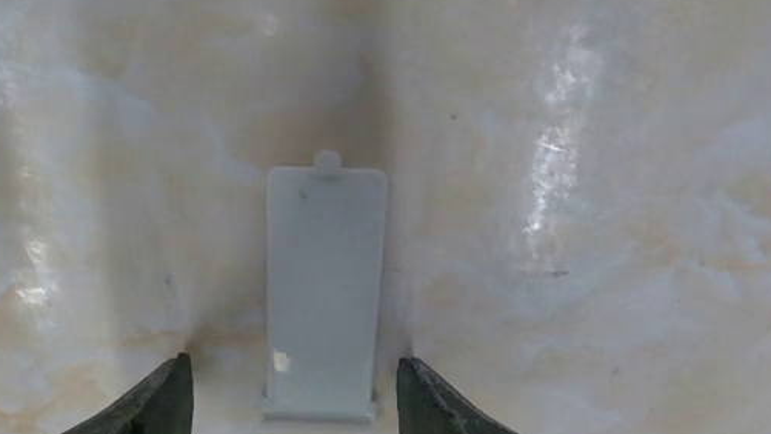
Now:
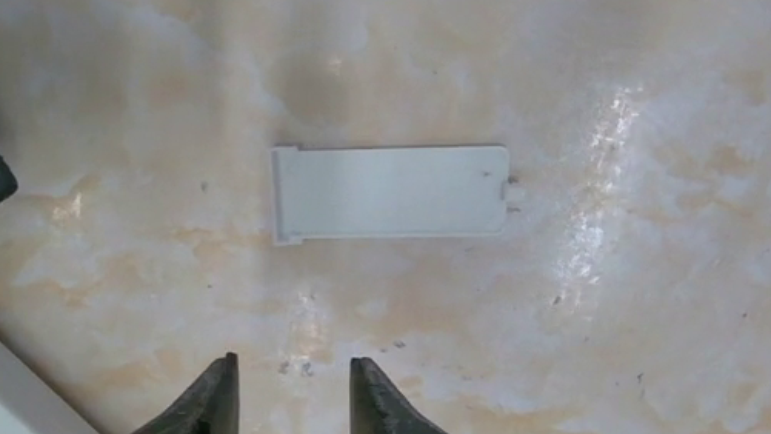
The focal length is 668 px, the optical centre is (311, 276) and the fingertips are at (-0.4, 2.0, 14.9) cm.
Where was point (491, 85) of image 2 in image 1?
[526, 128]
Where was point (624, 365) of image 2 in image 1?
out of view
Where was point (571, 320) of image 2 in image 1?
[633, 392]
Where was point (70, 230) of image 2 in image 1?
[4, 346]
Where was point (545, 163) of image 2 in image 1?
[597, 216]
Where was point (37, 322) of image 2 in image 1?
out of view
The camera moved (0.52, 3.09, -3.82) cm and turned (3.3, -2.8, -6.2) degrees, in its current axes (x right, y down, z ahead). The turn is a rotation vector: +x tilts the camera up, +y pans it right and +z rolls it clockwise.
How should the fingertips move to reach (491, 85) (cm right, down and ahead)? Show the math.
Match in image 1: (526, 128)
Lens distortion: small
With the camera's turn undone = (526, 128) rotated by (-3.3, 2.8, 6.2) degrees = (573, 192)
Parallax in y = 192 − 85 = 107 px
Pixels from centre = 192 − 276 = -84 px
Depth = (focal length × move down − pixels from centre × move ahead) ÷ parallax = (668 × 3.09 − (-84) × (-3.82)) ÷ 107 = (2064.12 − 320.88) ÷ 107 = 1743.24 ÷ 107 = 16.3 cm
Right of the camera = (x − centre x) × depth ÷ focal length = (491 − 311) × 16.3 ÷ 668 = 4.4 cm
Down from the camera = (y − centre y) × depth ÷ focal length = (85 − 276) × 16.3 ÷ 668 = -4.7 cm
Offset = (right, down, depth) − fingertips = (4.4, -4.7, 16.3) − (-0.4, 2.0, 14.9) = (4.8, -6.7, 1.4) cm
Between the fingers? no
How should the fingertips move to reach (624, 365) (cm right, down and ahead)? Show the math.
Match in image 1: out of view, so can't triangulate
Depth by eye ≈ 18.7 cm
Right of the camera = (x − centre x) × depth ÷ focal length = (624 − 311) × 18.7 ÷ 668 = 8.8 cm
Down from the camera = (y − centre y) × depth ÷ focal length = (365 − 276) × 18.7 ÷ 668 = 2.5 cm
Offset = (right, down, depth) − fingertips = (8.8, 2.5, 18.7) − (-0.4, 2.0, 14.9) = (9.2, 0.5, 3.8) cm
Between the fingers? no
